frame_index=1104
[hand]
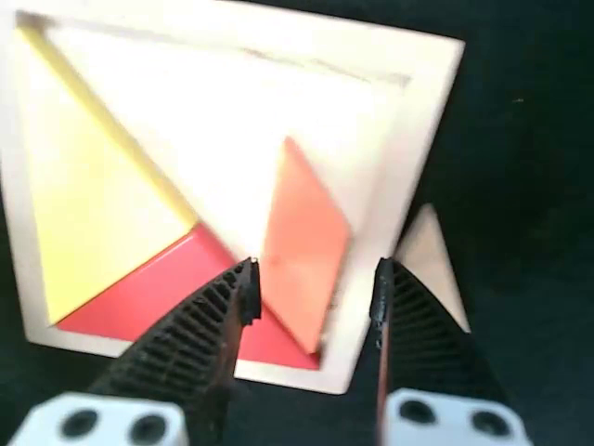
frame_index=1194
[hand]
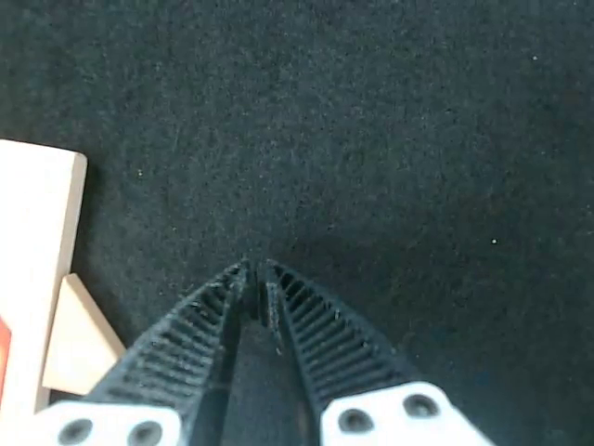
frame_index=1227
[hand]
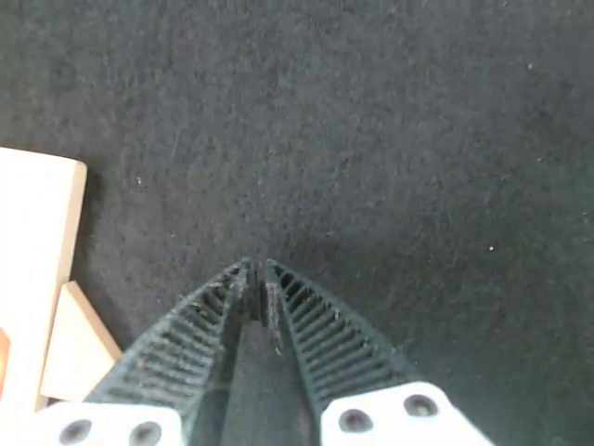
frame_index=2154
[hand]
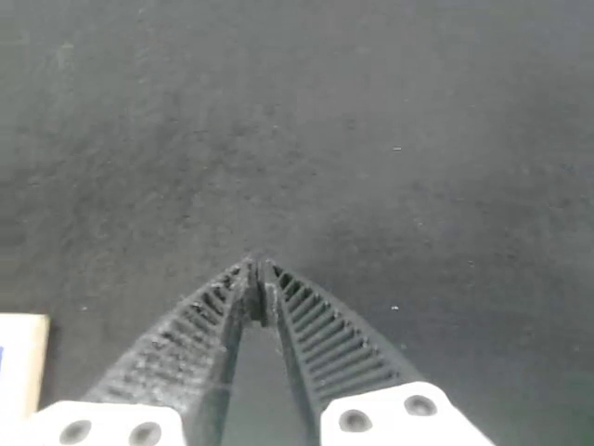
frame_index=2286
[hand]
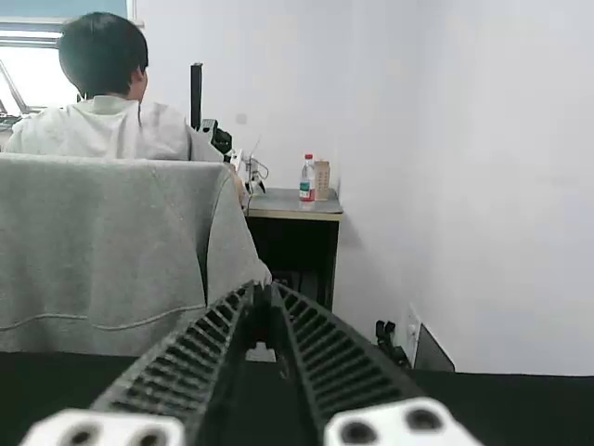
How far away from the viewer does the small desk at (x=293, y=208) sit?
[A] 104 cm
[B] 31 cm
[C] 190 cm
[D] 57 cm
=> C
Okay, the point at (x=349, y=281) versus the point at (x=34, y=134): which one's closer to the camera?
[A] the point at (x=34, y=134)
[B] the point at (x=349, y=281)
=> A
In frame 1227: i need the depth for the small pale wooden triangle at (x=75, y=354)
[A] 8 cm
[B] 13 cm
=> B
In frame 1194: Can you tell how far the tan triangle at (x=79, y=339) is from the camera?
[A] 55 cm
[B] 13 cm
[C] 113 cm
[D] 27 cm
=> B
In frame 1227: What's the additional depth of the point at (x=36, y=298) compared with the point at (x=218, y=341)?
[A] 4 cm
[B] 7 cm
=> A
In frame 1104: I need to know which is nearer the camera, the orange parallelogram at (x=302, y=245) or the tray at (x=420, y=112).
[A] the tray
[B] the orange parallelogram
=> A
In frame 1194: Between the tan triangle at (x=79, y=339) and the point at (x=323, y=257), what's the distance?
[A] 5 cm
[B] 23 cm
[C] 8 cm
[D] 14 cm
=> C
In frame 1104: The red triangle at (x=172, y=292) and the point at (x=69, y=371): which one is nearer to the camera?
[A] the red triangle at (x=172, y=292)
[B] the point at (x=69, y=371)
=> A
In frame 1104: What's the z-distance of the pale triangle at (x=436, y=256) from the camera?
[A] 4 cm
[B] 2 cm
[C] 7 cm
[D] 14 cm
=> D
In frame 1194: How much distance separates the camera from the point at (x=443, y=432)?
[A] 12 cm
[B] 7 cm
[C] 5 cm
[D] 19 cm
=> B
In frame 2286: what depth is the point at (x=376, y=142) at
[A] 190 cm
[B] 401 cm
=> A
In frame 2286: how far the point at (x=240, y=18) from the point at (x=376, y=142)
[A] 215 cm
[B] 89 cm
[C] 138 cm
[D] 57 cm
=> B
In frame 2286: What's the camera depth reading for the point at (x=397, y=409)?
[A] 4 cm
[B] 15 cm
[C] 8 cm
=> C
